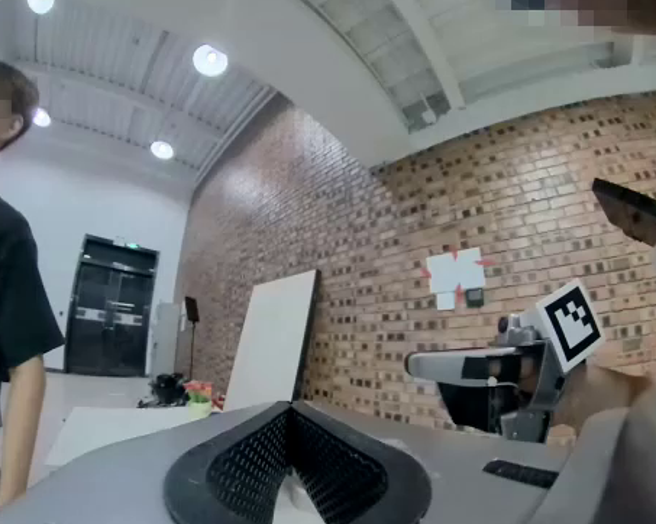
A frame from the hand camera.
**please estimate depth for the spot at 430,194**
about 1.39m

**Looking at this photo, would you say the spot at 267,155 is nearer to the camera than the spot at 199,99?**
yes

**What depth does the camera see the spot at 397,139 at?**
about 1.47m

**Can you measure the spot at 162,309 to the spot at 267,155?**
about 3.75m

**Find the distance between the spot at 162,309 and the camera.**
about 3.78m

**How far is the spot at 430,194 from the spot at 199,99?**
about 5.20m

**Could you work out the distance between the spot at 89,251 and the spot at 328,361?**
about 5.83m

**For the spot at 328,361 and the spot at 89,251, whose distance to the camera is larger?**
the spot at 89,251

